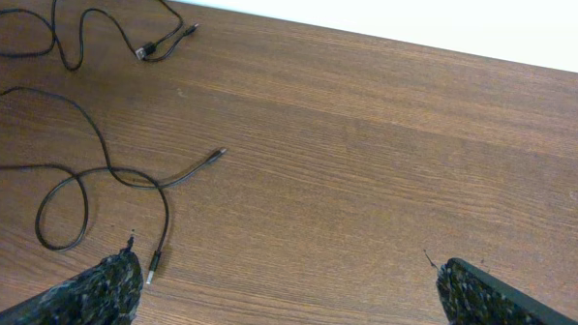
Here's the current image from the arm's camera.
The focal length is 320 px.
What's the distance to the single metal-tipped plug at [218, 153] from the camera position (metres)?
0.408

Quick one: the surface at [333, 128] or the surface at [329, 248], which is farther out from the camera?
surface at [333, 128]

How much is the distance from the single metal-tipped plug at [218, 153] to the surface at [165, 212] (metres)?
0.096

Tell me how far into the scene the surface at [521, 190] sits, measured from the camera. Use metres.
0.388

